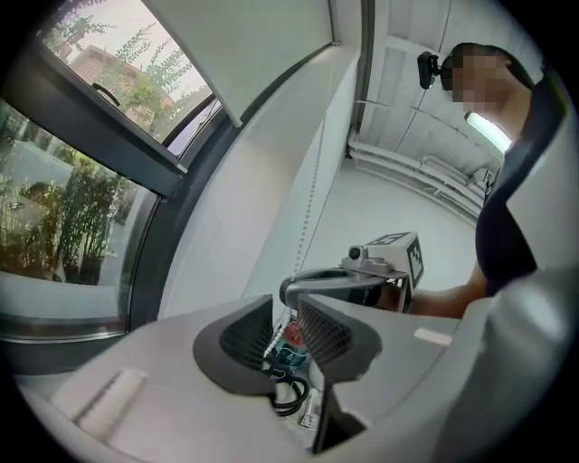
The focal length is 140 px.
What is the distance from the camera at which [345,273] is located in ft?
0.542

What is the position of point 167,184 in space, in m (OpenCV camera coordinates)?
(-0.292, -0.111, 0.268)

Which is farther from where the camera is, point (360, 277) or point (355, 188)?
point (355, 188)

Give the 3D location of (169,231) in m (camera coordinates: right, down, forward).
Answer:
(-0.288, 0.006, 0.280)

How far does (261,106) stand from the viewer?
36.5cm

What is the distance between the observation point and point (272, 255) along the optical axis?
0.300 m

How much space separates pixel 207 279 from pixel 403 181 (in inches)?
99.35

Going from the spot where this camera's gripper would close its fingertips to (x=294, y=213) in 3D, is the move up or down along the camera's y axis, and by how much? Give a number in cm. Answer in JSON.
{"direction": "up", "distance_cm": 9.2}

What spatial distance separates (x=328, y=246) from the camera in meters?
1.687

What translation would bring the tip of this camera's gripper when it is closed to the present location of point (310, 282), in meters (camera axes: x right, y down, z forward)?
(0.014, -0.007, 0.002)

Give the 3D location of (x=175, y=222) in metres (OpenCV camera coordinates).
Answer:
(-0.269, -0.018, 0.282)

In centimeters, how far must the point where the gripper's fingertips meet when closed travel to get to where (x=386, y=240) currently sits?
14.3

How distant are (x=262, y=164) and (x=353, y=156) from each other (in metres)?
1.874

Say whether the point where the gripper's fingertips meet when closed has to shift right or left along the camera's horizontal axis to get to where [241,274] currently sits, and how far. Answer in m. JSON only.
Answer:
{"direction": "left", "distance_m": 0.092}

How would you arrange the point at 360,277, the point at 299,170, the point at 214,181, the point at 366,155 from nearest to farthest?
the point at 360,277
the point at 299,170
the point at 214,181
the point at 366,155

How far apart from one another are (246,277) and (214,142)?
1.158ft

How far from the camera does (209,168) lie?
12.40 inches

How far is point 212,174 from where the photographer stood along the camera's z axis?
32.8 centimetres

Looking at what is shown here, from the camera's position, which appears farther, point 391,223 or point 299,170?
point 391,223

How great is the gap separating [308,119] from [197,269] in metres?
0.457

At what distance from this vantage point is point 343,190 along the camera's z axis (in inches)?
72.26

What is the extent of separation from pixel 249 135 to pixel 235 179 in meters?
0.153

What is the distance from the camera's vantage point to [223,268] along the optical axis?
25.6 cm

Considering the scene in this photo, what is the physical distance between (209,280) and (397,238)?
1.122 feet

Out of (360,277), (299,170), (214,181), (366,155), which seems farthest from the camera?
(366,155)

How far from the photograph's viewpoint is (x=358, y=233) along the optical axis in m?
1.658

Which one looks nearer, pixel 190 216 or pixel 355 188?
pixel 190 216
